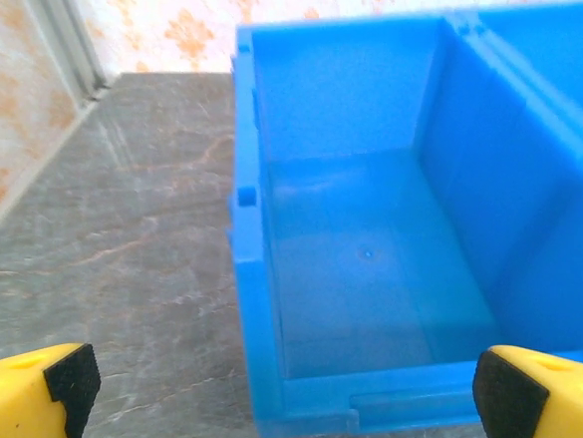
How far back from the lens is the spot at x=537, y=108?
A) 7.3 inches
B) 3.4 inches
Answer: A
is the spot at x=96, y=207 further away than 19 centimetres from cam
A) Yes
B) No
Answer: A
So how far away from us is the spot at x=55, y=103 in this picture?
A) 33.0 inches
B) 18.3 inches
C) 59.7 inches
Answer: B
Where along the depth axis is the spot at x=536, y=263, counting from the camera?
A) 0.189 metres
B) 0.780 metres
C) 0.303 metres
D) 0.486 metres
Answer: A
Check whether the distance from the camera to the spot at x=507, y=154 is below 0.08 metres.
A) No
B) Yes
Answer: A
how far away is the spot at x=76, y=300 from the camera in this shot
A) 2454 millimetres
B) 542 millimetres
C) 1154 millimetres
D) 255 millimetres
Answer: D
